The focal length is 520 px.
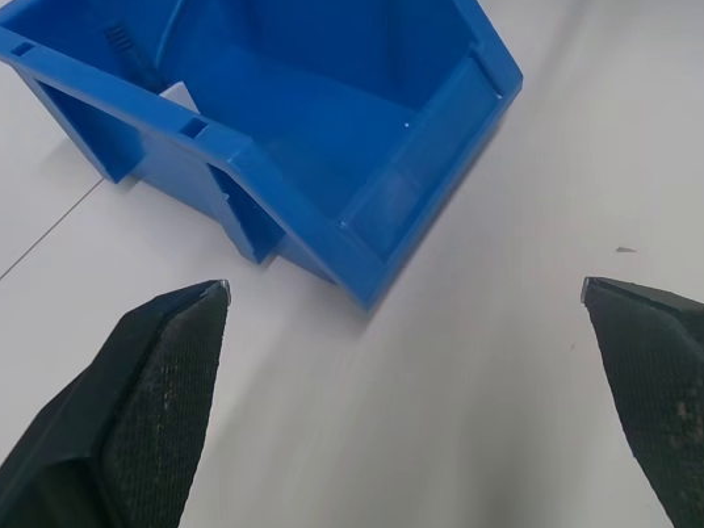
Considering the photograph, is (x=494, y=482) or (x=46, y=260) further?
(x=46, y=260)

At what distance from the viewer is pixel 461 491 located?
0.168m

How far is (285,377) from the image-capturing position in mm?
198

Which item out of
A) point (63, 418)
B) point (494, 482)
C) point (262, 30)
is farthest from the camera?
point (262, 30)

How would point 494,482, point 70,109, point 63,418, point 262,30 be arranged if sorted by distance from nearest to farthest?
point 63,418
point 494,482
point 70,109
point 262,30

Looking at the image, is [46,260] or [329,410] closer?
[329,410]

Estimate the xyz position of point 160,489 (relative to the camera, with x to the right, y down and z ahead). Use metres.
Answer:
(-0.025, 0.030, 0.070)

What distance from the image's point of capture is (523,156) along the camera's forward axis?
230 millimetres

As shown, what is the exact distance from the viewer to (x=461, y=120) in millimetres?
199

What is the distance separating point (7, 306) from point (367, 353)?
167mm

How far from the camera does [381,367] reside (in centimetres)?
19.4

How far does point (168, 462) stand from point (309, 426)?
0.390 feet

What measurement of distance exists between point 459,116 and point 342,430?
125mm

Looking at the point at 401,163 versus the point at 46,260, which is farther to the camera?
the point at 46,260

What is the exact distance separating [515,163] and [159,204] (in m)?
0.169

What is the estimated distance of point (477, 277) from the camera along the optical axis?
0.676 ft

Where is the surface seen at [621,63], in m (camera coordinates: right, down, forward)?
(0.134, -0.100, 0.249)

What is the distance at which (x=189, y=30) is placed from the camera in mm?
267

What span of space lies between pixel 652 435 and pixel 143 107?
0.166 metres

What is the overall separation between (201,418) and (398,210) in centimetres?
11.4

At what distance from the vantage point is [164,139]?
163 mm

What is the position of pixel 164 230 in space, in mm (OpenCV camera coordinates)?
(-87, -16, 244)

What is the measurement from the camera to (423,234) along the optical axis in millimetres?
219
